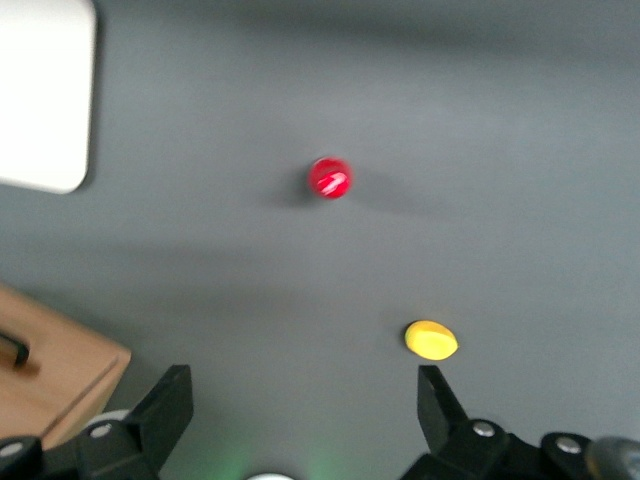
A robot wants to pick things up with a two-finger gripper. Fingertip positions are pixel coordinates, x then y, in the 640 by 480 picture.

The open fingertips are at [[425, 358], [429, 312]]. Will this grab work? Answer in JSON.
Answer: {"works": true}

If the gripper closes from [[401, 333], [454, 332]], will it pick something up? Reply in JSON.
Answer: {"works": true}

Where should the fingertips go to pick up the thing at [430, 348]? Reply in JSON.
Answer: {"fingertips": [[422, 359], [434, 312]]}

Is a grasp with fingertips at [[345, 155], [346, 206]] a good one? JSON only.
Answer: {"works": true}

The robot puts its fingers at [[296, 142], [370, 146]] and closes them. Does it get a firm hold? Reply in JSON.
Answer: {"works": false, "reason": "misses"}

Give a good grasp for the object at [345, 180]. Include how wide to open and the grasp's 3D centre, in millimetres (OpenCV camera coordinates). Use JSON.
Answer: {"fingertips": [[306, 179], [357, 179]], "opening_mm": 58, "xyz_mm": [9, -70, 441]}

